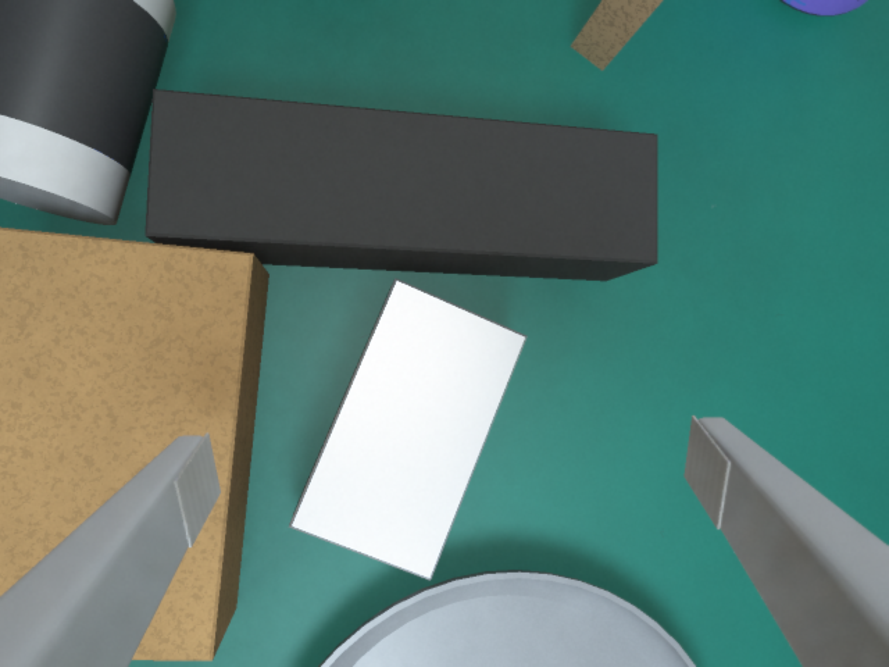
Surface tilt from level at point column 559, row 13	0 degrees
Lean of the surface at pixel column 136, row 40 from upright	26 degrees
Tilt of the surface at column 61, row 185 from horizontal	43 degrees
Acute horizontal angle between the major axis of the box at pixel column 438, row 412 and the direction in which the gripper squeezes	65 degrees
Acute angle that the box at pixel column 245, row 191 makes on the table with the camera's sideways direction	1 degree
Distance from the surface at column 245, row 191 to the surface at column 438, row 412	83mm
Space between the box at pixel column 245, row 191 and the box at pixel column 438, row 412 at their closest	6mm
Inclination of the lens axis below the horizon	80 degrees
